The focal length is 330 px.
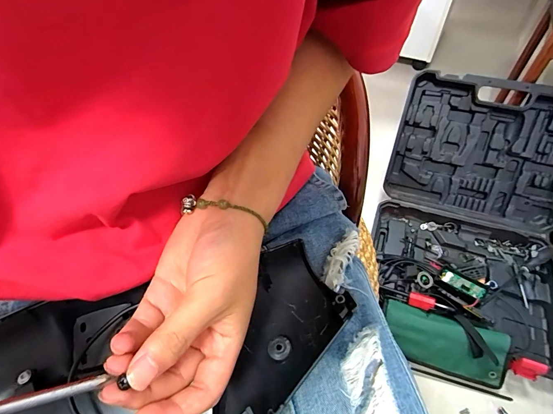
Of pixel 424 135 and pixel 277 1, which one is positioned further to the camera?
pixel 424 135

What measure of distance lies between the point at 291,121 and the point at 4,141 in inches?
7.27

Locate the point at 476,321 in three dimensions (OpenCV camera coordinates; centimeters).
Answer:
(40.8, 23.4, 67.5)

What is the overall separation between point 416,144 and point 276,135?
0.73 m

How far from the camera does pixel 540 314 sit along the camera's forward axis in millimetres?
713

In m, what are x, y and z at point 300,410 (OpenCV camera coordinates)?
(0.017, 0.147, 0.237)

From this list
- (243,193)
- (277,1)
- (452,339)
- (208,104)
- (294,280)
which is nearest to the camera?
(277,1)

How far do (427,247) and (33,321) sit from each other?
0.79 meters

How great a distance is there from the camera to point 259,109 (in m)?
0.21

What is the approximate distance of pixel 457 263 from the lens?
2.574 feet

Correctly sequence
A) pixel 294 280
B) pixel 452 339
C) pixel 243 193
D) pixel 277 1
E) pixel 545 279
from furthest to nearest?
pixel 545 279
pixel 452 339
pixel 294 280
pixel 243 193
pixel 277 1

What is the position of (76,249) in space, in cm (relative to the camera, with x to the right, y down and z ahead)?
(-14.8, 3.1, 24.3)

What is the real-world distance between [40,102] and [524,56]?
50.06 inches

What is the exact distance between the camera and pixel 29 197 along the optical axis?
0.22 meters

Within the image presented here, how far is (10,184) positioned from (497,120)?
3.092ft

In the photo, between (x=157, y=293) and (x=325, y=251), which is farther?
(x=325, y=251)

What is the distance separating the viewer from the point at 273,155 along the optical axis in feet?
0.80

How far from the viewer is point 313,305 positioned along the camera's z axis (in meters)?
0.28

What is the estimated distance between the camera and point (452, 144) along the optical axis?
84.9 centimetres

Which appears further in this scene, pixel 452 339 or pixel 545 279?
pixel 545 279

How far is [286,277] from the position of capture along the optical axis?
0.29 m

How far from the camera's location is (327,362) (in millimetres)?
250

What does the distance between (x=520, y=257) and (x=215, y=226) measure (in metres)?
0.86
